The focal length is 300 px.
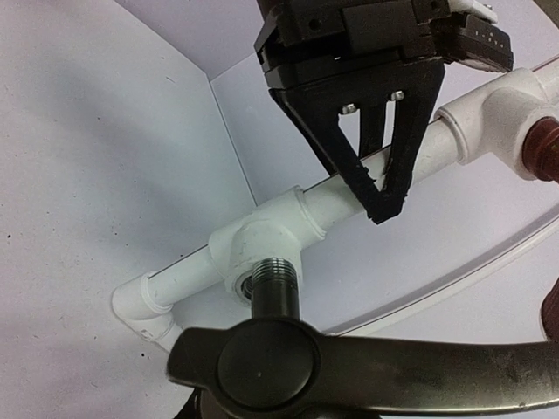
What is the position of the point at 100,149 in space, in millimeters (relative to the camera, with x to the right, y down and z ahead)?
(-180, -63, 275)

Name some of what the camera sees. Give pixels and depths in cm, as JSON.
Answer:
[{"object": "lowest tee", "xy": [253, 240], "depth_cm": 14.1}, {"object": "dark faucet", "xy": [271, 358], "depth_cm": 5.9}]

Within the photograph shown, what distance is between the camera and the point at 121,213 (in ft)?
0.881

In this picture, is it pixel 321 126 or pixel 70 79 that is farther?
pixel 70 79

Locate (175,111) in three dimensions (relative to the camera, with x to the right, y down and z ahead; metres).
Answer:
(-0.166, -0.169, 0.478)

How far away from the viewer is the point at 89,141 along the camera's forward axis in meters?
0.264

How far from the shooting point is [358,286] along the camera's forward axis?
56.2 centimetres

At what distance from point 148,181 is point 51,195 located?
13.8 centimetres

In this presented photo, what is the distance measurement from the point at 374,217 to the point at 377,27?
0.091 meters

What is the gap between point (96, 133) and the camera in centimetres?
27.7

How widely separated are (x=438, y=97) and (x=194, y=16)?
0.574 meters

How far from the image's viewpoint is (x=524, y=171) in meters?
0.102

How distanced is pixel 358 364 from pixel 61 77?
0.364 m

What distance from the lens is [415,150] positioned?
0.125 metres

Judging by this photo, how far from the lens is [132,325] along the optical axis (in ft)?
0.700

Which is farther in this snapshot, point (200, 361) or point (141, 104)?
point (141, 104)

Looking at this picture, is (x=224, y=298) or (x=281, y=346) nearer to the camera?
(x=281, y=346)

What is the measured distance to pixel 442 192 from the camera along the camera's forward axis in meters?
0.527
